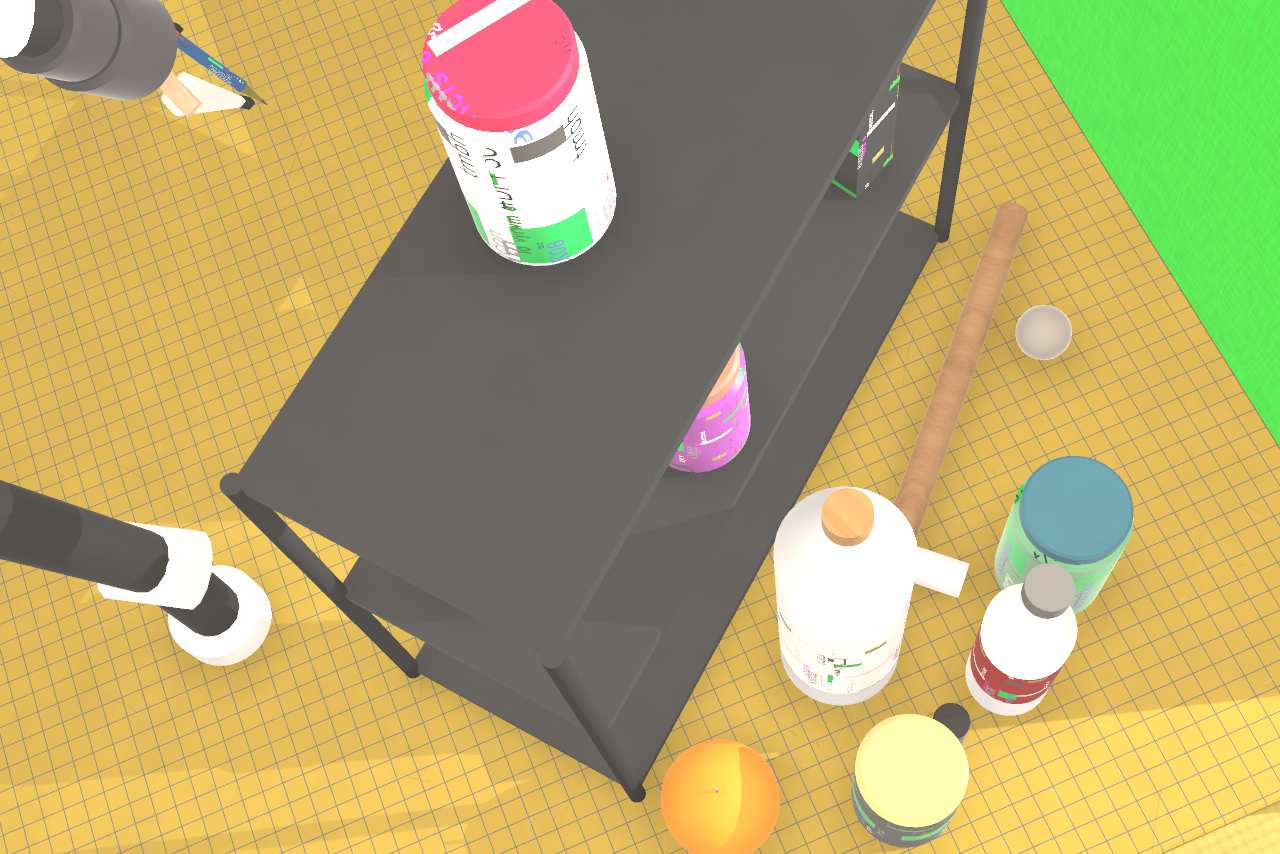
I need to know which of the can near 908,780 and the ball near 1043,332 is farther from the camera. The ball
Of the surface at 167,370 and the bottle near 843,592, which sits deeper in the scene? The surface at 167,370
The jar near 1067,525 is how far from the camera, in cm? About 108cm
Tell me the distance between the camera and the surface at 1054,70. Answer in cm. About 173cm
